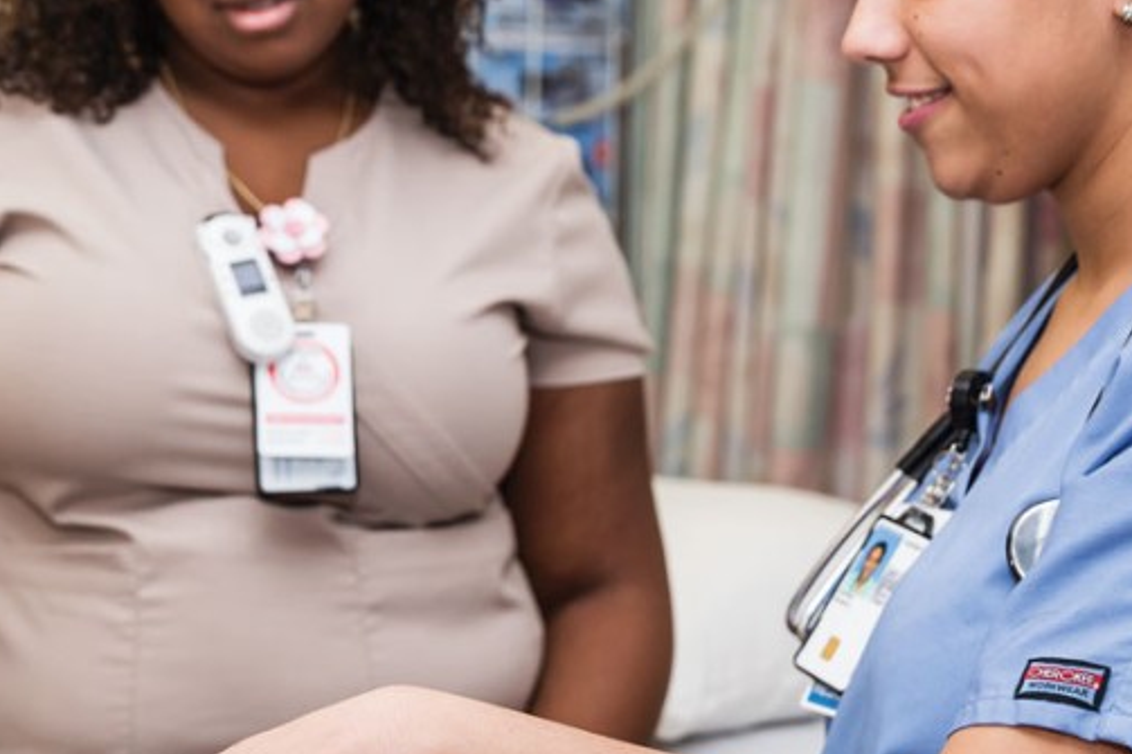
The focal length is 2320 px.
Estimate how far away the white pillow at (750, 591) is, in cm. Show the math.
Endpoints: (755, 484), (755, 730)
Real size: about 25.4 cm
Apparent size = 730 - 484 = 246 px
Depth = focal length * real size / apparent size = 2320 * 25.4 / 246 = 239.5 cm
